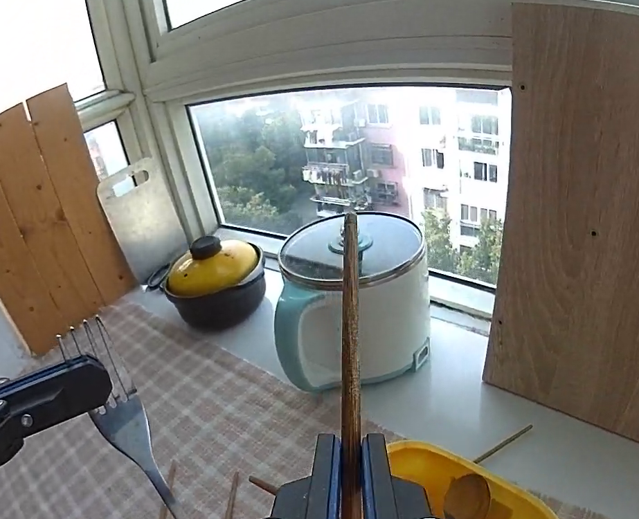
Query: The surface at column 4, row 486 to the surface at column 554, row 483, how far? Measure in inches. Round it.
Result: 28 inches
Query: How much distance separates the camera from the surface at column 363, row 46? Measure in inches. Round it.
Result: 18 inches
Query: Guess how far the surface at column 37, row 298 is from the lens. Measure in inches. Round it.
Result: 26 inches
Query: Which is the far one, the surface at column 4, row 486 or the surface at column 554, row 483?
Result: the surface at column 4, row 486
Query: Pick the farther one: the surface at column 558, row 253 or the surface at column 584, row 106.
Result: the surface at column 558, row 253
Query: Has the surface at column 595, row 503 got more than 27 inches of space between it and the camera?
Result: no
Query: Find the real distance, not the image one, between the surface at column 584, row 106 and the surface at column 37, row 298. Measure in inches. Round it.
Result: 34 inches
